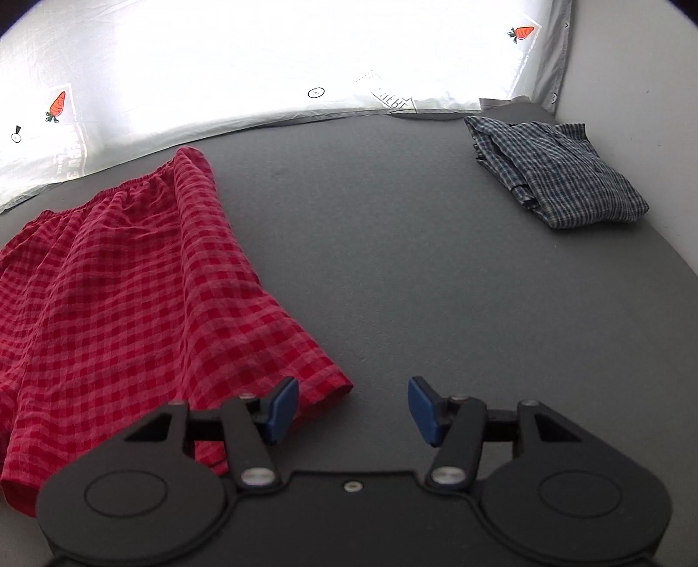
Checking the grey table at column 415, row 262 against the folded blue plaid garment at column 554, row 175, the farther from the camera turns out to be the folded blue plaid garment.
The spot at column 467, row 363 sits 0.213 metres from the camera.
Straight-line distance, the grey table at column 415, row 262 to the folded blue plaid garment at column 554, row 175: 0.239 metres.
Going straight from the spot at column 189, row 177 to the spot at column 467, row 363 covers 0.311 metres.
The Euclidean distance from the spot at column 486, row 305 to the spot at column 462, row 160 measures 0.279 metres.
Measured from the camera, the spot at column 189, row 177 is 0.285 metres away.
